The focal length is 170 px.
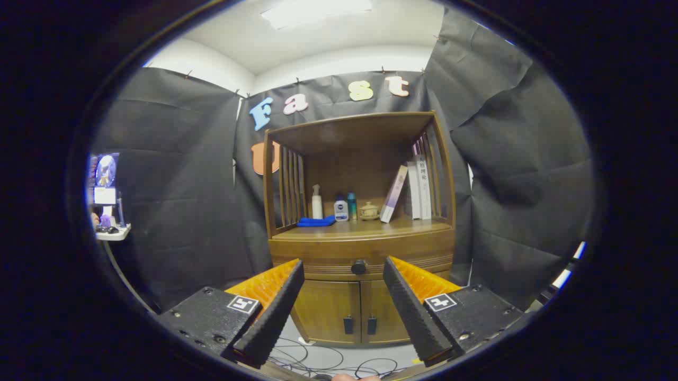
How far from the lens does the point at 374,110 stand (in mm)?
1090

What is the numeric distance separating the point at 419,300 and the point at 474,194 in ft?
3.673

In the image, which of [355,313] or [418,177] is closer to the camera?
[355,313]

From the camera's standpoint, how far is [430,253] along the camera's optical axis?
39.9 centimetres

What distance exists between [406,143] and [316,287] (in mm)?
741

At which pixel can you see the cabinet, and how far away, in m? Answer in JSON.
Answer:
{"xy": [361, 296], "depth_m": 0.418}

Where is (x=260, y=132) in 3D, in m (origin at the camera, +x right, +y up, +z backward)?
(-0.701, 0.597, -1.222)

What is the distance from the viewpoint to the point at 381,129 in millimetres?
557

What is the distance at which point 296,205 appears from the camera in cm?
71.4

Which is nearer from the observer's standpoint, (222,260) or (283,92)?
(222,260)

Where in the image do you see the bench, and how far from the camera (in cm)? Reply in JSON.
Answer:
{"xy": [402, 227], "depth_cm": 48.8}

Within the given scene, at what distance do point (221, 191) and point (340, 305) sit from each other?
1.158m

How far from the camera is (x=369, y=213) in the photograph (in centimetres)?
69.5

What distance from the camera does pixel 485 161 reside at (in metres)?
0.706

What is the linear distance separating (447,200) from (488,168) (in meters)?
0.642

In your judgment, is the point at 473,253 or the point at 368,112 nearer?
the point at 473,253

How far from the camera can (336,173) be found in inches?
31.83

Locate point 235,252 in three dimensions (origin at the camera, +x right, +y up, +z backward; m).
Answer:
(-0.834, -0.517, -1.043)

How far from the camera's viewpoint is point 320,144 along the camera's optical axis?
0.679 meters
